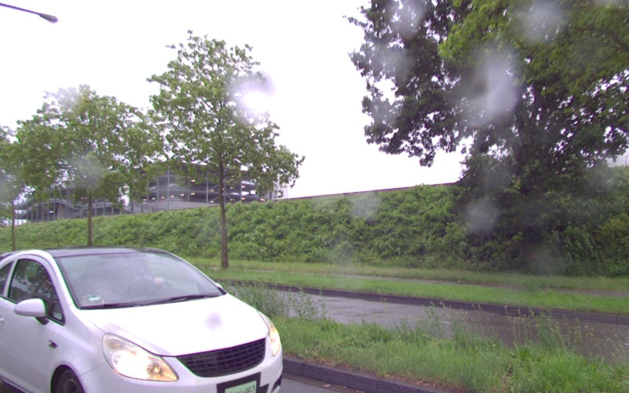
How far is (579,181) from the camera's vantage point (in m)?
19.5

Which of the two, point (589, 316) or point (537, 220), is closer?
point (589, 316)

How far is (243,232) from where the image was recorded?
44510 mm

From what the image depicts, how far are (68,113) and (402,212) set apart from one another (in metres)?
22.4

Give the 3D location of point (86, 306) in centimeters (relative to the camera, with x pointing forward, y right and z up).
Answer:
(563, -249, -118)

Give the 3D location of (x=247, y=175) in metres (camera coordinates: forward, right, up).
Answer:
(26.47, -3.44, 1.06)

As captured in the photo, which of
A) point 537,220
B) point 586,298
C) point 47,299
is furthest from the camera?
point 537,220

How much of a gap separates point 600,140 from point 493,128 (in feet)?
12.5

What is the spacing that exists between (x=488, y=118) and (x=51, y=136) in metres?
26.1

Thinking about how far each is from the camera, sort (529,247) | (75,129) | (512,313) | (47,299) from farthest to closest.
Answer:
(75,129) > (529,247) > (512,313) > (47,299)

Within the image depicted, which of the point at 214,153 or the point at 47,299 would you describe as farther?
the point at 214,153

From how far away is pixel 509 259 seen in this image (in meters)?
25.3

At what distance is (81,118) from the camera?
34.8 meters

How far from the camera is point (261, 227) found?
42792 mm

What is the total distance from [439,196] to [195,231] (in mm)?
26574

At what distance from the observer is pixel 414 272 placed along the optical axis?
2496 cm

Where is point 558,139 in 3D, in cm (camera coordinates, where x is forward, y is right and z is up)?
(2023, 999, 227)

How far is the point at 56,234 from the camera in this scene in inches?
3229

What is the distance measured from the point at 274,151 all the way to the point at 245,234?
21.4 meters

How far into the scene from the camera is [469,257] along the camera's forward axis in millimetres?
27208

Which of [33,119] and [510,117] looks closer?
[510,117]

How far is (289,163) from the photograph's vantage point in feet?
78.2

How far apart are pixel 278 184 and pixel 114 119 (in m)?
13.0
